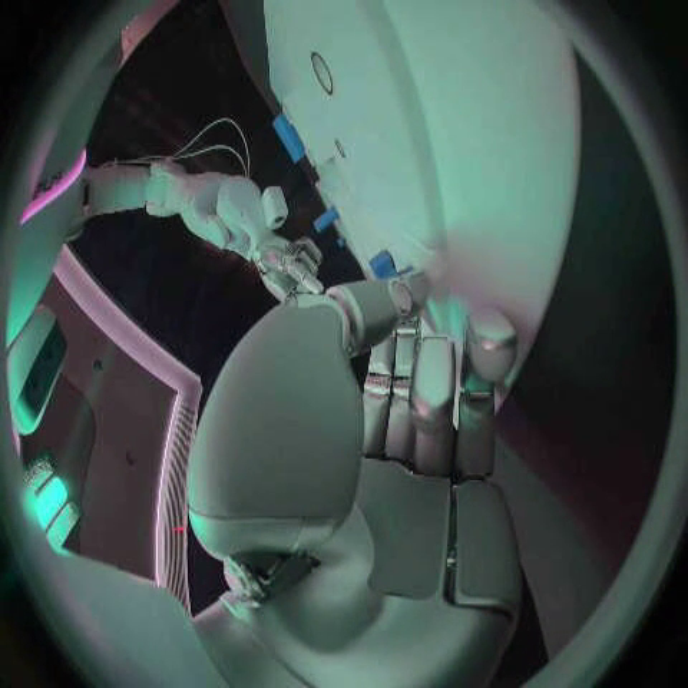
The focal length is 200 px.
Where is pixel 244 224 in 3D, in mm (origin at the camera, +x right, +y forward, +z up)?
(-171, 278, 160)

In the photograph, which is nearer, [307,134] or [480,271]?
[480,271]

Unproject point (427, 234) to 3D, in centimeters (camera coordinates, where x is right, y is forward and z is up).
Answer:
(3.8, 7.8, 4.0)

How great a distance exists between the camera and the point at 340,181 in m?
0.180

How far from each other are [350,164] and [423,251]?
2.87 inches

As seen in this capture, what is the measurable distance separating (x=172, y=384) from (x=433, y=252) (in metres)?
1.807

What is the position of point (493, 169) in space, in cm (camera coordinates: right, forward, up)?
(4.2, 3.5, 3.9)

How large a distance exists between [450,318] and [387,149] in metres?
0.087

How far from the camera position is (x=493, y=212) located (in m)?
0.044

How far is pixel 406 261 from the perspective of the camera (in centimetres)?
13.1

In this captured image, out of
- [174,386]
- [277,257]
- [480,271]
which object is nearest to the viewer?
[480,271]

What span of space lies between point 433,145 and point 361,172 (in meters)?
0.068

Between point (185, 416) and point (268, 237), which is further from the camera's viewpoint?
point (185, 416)

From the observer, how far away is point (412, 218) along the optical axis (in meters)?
0.084

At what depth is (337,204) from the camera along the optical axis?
0.232m

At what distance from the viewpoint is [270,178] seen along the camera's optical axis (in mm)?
515

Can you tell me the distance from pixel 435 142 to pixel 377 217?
0.280ft

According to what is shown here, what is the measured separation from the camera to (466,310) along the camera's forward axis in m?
0.090

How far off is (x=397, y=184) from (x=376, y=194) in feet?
0.109

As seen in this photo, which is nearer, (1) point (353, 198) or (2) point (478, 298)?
(2) point (478, 298)

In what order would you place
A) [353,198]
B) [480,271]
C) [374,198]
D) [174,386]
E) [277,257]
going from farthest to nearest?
[174,386]
[277,257]
[353,198]
[374,198]
[480,271]

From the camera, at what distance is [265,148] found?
0.450m

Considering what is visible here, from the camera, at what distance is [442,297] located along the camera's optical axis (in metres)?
0.110
